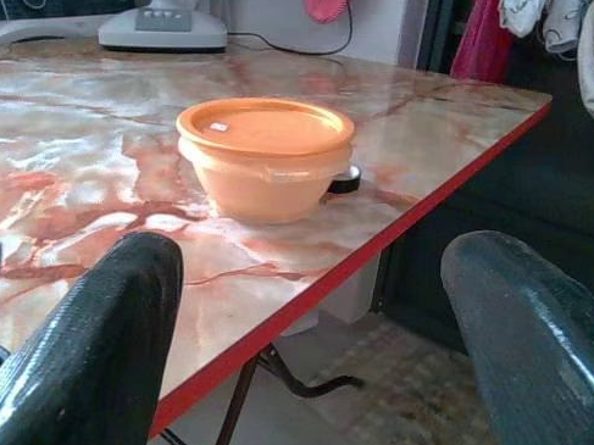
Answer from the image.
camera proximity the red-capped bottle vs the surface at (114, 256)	red-capped bottle not found
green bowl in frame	NO
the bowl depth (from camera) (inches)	12.0
